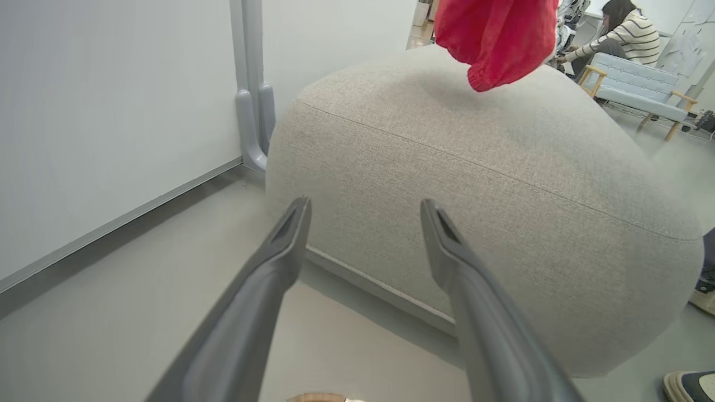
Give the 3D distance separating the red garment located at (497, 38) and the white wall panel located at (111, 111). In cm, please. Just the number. 52.7
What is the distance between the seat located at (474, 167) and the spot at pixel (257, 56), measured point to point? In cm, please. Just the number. 52.8
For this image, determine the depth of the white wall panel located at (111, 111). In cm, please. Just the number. 38.5
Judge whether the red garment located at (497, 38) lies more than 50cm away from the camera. No.
